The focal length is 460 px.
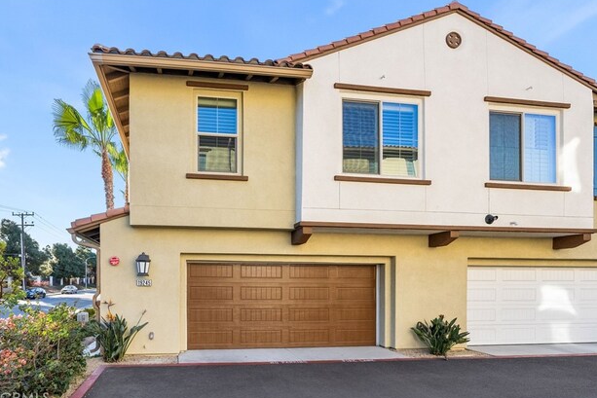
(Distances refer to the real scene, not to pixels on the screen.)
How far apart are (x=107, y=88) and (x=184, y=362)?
5.99 meters

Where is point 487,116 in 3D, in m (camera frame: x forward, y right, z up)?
(10.62, 4.31, 1.89)

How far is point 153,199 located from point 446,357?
7.13 metres

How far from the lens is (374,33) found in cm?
1019

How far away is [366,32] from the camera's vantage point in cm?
1020

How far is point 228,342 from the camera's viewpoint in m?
10.3

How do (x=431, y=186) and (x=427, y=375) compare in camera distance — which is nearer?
(x=427, y=375)

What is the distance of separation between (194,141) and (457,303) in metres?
7.16

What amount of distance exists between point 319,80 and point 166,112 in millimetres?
3328

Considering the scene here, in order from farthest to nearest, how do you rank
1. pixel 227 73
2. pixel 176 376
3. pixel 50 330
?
pixel 227 73, pixel 176 376, pixel 50 330

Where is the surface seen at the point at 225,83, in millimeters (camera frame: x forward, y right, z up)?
(9918, -1565, 2482)

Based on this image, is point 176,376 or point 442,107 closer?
point 176,376

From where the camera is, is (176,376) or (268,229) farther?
(268,229)

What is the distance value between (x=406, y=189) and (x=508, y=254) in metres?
3.53

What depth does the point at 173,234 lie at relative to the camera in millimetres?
9918

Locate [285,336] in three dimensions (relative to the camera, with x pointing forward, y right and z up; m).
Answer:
(10.65, -0.29, -3.15)

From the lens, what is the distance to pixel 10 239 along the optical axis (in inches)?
2428

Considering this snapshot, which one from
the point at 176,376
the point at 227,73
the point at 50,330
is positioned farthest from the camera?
the point at 227,73

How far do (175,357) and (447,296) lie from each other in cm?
632

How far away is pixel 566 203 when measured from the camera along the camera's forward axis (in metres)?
10.9

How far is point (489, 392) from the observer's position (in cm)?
764

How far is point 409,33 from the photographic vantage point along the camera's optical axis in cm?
1043

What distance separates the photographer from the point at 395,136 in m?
10.4
